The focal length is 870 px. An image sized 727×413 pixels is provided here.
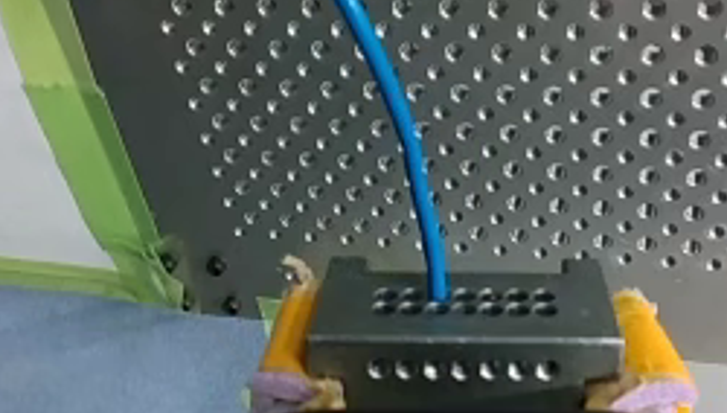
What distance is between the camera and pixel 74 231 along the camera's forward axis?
519 mm

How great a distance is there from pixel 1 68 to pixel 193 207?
0.370ft

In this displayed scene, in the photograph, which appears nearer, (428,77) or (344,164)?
(428,77)

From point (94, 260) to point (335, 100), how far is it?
21.4cm

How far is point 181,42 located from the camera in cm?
40.2

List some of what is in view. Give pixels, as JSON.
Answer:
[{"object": "grey connector", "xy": [460, 318]}, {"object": "blue cable", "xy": [370, 53]}]

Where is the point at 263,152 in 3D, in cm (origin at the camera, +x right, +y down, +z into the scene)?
(-4.8, -2.6, 43.1)

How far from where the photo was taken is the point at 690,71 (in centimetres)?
33.4

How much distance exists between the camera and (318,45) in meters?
0.384

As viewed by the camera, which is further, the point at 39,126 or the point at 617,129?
the point at 39,126

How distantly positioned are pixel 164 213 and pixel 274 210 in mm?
66

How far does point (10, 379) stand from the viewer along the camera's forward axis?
65.8cm

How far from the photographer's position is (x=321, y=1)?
0.365 m

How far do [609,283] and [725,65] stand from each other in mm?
131

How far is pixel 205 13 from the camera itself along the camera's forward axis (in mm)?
387

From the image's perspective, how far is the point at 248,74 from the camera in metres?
0.401

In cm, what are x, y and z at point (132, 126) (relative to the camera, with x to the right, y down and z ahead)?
(-11.3, -4.0, 44.5)

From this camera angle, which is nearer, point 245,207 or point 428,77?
point 428,77
